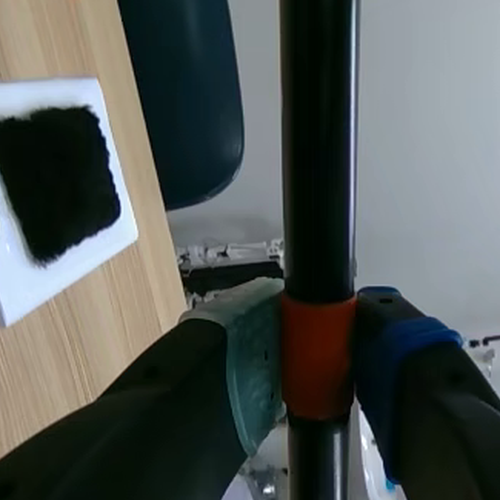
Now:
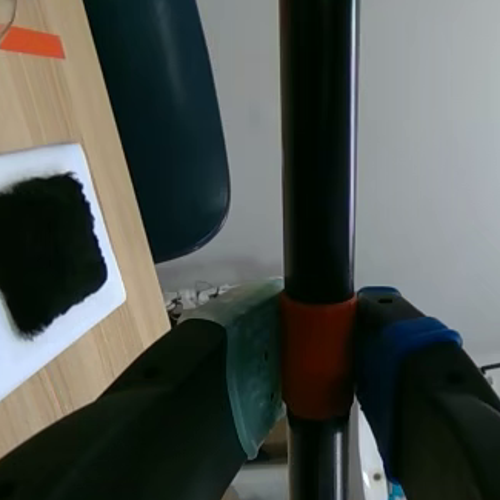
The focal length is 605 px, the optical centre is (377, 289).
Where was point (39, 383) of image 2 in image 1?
[49, 316]
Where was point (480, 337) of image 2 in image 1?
[482, 310]
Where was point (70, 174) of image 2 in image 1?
[87, 107]
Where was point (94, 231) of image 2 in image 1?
[109, 166]
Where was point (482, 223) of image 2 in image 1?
[494, 195]
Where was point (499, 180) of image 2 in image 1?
out of view
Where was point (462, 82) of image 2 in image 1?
[482, 48]
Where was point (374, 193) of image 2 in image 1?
[387, 157]
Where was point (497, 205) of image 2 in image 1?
out of view
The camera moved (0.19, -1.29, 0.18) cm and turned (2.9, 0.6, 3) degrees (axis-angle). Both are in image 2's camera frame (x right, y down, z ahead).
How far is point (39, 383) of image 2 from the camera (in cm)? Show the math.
Same point in image 1: (49, 316)
Lens distortion: too large to triangulate
Depth: about 43.2 cm
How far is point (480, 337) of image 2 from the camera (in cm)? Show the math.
Same point in image 1: (482, 310)
Lens distortion: small
With the camera's turn undone = (482, 310) rotated by (-2.9, -0.6, -3) degrees = (478, 335)
Parallax in x = 478 - 480 = -2 px, too small to triangulate
Depth: about 245.8 cm
